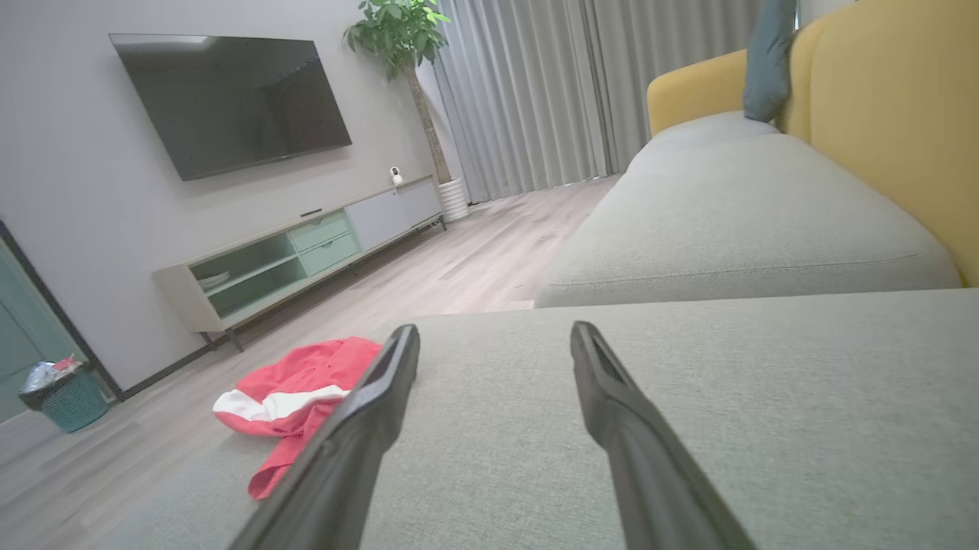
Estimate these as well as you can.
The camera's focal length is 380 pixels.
- Verify: width of the wall-mounted television > 0.54 metres?
- Yep.
- distance camera the grey sofa
Report lengths in m. Reply in plain English.
- From the lens, the grey sofa is about 0.59 metres away.
- Find which of the low cabinet and the potted plant lies farther from the camera. Reply in plain English.
- Between the low cabinet and the potted plant, the object deeper in the scene is the potted plant.
